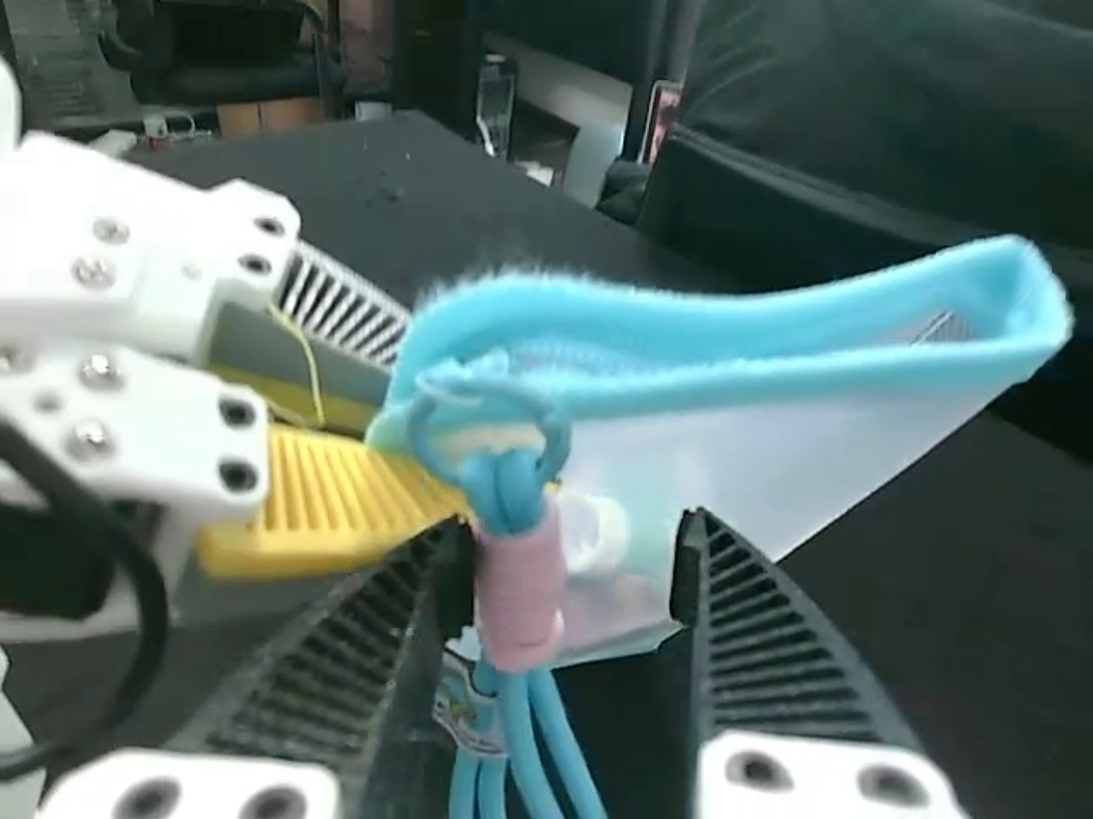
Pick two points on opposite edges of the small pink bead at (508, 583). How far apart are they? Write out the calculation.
Real size ~ 1.6 cm
Opposite edges: (475, 583), (566, 583)
Size in pixels = 566 - 475 = 91 px
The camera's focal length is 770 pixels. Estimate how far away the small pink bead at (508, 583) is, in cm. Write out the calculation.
Depth = focal length * real size / size in pixels = 770 * 1.6 / 91 = 13.5 cm
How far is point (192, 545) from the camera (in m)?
0.112
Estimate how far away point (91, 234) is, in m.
0.116
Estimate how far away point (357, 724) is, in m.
0.086
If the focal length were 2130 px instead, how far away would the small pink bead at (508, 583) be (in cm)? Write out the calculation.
Depth = focal length * real size / size in pixels = 2130 * 1.6 / 91 = 37.5 cm
